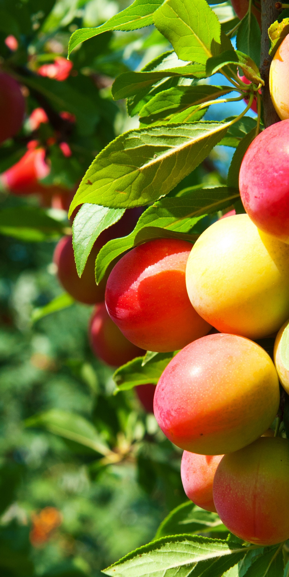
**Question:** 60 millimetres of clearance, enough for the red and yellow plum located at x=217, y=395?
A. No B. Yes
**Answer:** B

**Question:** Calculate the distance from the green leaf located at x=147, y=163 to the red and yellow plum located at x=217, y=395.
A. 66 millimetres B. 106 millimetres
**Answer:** A

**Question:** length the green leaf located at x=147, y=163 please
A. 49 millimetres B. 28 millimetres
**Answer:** A

